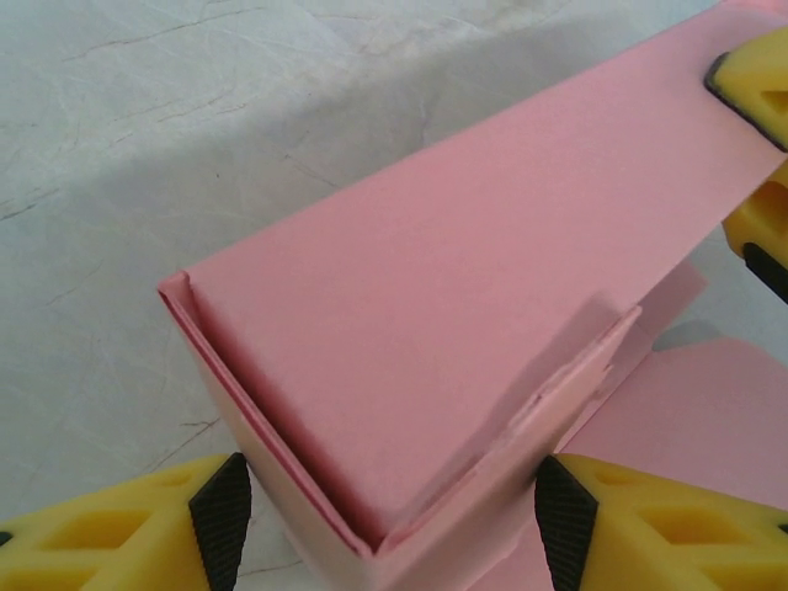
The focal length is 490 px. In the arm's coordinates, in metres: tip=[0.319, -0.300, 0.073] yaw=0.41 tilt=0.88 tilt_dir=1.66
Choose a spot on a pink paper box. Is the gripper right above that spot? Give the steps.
Pink paper box: at (398, 345)
Going straight down, the gripper lands at: (391, 480)
Error right in the image ≈ -0.012 m
Error up in the image ≈ 0.017 m
Image right, in the arm's axes = (cos(yaw), sin(yaw)) = (cos(0.41), sin(0.41)) = (0.917, 0.399)
Image up, in the arm's axes = (-sin(yaw), cos(yaw)) = (-0.399, 0.917)
Move = error right · image right + error up · image up = -0.012 · (0.917, 0.399) + 0.017 · (-0.399, 0.917) = (-0.018, 0.011) m
Goal = tip + move = (0.319, -0.300) + (-0.018, 0.011) = (0.301, -0.289) m
Distance to move = √((-0.018)² + 0.011²) = 0.021 m
Lined up (within 0.02 m)? 0.021 ≥ 0.02, so no
